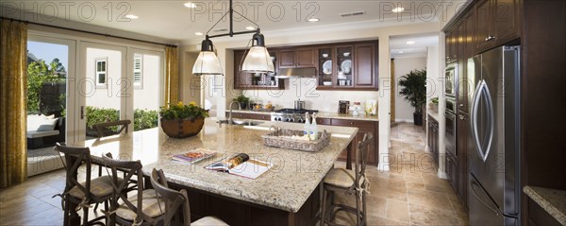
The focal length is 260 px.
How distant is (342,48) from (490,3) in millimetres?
2667

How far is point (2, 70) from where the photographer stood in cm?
340

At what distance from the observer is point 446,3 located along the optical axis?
3164mm

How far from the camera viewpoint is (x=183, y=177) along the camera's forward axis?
146 cm

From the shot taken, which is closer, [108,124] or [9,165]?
[108,124]

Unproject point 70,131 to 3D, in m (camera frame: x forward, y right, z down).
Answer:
(4.26, -3.42, 0.30)

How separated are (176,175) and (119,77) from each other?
430 cm

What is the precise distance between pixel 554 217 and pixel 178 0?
3654mm

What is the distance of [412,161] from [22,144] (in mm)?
5982

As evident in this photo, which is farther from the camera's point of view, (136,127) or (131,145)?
(136,127)

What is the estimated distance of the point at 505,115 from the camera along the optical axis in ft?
5.50

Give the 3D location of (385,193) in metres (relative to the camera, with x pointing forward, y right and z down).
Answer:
(3.28, 1.27, 0.99)

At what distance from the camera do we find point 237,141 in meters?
2.44

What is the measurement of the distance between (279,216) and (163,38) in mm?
5088

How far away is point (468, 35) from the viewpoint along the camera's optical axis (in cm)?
263

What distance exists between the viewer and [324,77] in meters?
4.92

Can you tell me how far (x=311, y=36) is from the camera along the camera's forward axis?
14.9ft

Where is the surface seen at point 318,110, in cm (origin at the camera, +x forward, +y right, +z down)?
(532, 71, -6)

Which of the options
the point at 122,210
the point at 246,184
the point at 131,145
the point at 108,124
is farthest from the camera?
the point at 108,124

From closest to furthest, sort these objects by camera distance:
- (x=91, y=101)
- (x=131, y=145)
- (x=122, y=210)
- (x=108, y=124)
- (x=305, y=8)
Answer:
(x=122, y=210) < (x=131, y=145) < (x=108, y=124) < (x=305, y=8) < (x=91, y=101)

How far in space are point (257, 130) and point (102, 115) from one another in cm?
339

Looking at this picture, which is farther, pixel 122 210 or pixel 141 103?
pixel 141 103

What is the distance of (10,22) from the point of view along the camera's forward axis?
3.42 m
